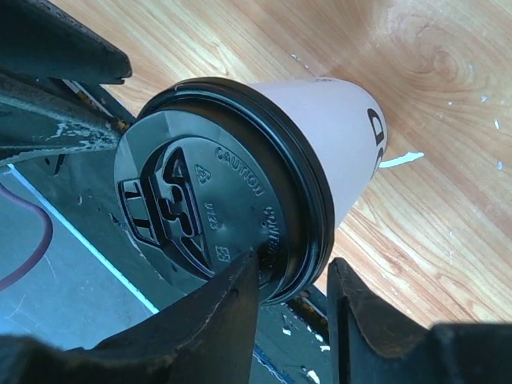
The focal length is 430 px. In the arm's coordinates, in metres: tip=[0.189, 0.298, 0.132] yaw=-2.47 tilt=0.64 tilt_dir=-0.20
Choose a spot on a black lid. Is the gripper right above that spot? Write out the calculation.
Black lid: pixel (223, 182)
Where the gripper would land: (291, 261)
Gap right in the image ≈ -0.022 m
Gap up in the image ≈ 0.028 m
Image right, in the arm's axes = (cos(yaw), sin(yaw)) = (cos(-2.47), sin(-2.47)) = (-0.783, -0.622)
Image up, in the arm's axes = (-sin(yaw), cos(yaw)) = (0.622, -0.783)
Move = gap right × image right + gap up × image up = -0.022 × (-0.783, -0.622) + 0.028 × (0.622, -0.783) = (0.035, -0.008) m
Target = tip + move = (0.189, 0.298) + (0.035, -0.008) = (0.224, 0.290) m
Length of the move = √(0.035² + (-0.008)²) = 0.036 m
Lined up (within 0.02 m)? 0.036 ≥ 0.02, so no
